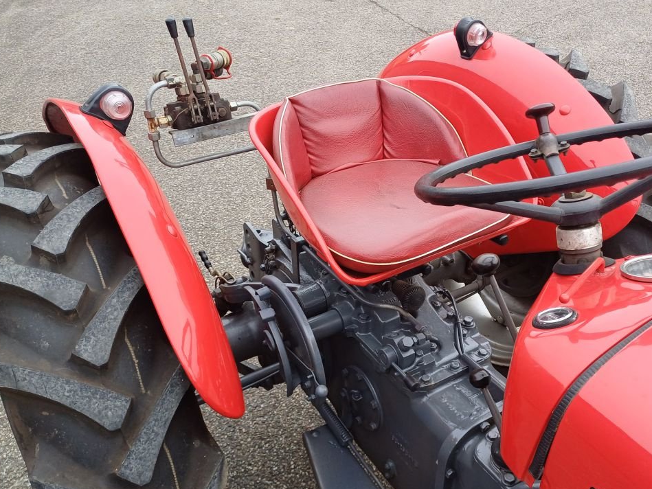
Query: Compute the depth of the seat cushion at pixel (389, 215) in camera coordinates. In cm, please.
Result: 171.6 cm
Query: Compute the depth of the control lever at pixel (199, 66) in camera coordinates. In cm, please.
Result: 194.6 cm
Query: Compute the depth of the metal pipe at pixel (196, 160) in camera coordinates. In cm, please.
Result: 193.6 cm
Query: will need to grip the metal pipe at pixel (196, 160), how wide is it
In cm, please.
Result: 1.3 cm
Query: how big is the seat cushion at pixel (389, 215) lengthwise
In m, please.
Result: 0.382 m
